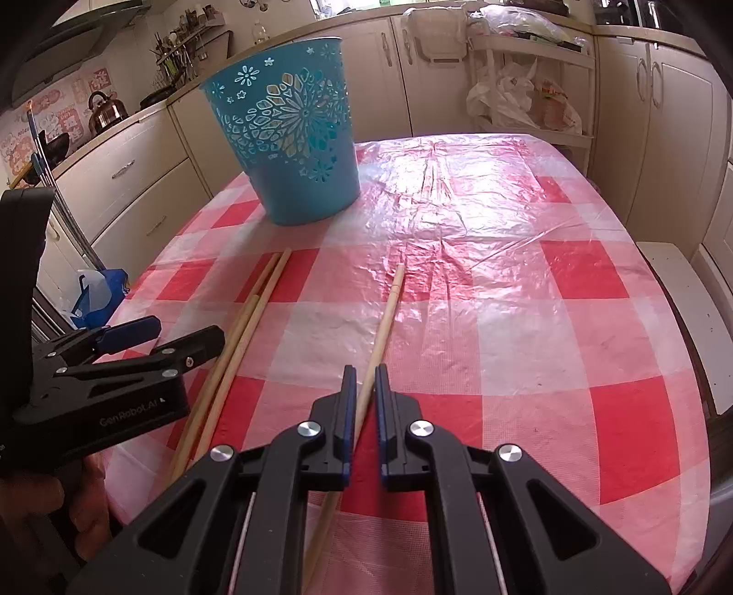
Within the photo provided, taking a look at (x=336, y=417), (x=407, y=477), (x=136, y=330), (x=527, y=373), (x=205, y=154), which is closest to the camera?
(x=407, y=477)

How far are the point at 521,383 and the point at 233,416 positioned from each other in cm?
14.3

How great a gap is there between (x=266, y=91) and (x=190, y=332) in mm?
181

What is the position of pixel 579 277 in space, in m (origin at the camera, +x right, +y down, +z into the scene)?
(0.132, -0.018, 0.140)

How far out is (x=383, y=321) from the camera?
6.00 inches

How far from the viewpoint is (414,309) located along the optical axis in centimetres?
15.4

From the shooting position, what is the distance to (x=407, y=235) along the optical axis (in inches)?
7.84

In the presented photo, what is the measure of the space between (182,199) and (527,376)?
1.513 meters

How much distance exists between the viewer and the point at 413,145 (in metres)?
0.326

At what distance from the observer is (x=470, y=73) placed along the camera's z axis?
2.117 feet

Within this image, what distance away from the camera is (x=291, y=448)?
0.228 feet

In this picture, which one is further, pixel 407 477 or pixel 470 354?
pixel 470 354

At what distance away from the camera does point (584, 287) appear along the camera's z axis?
13.4cm

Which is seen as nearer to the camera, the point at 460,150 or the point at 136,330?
the point at 136,330

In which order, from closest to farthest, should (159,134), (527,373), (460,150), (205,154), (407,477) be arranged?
(407,477) < (527,373) < (460,150) < (159,134) < (205,154)

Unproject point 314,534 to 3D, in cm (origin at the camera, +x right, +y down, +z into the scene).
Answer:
(-2.1, 9.1, 8.3)

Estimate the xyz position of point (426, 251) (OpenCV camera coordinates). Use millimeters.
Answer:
(39, -37, 184)

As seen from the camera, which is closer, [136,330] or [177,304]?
[136,330]

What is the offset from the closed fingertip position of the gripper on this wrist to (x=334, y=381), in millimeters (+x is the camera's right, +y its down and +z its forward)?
(-18, 0, 4)

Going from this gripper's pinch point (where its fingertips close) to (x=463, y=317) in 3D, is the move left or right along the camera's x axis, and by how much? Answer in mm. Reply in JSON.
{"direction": "right", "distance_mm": 49}

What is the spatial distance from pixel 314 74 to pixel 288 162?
7.4 cm

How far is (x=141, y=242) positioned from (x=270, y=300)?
3.965ft

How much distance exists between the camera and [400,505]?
3.48 inches

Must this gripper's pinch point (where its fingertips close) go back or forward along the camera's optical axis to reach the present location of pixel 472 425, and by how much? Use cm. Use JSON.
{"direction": "back", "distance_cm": 2.4}

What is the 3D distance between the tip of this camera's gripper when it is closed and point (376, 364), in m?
0.010

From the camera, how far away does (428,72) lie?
68.9cm

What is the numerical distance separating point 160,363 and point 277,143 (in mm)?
169
